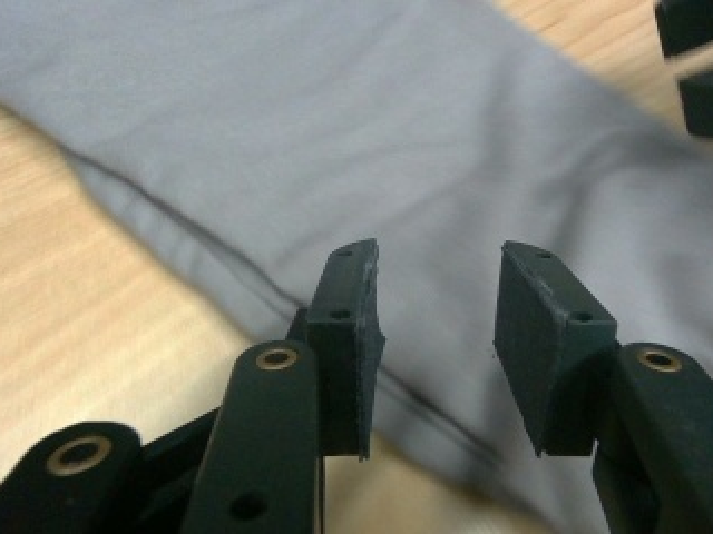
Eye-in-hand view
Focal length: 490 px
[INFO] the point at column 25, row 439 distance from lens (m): 0.130
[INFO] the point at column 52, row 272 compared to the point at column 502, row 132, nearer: point at column 52, row 272
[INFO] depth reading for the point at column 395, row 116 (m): 0.193
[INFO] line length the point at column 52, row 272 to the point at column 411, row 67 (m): 0.157
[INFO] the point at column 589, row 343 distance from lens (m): 0.070
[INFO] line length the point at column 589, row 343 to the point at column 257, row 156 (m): 0.140
